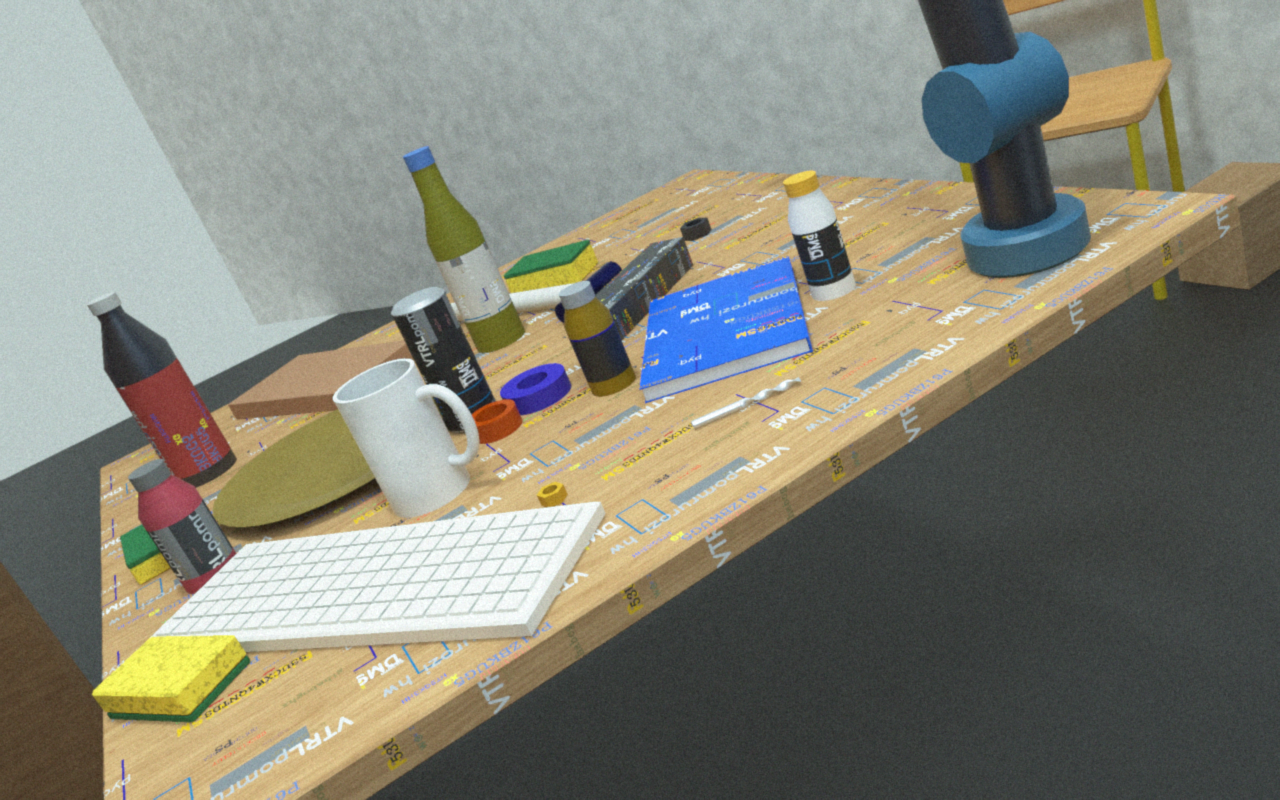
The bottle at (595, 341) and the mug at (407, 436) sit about 19 centimetres from each other.
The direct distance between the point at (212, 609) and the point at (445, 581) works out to 22 centimetres.
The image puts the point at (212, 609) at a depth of 81 centimetres.
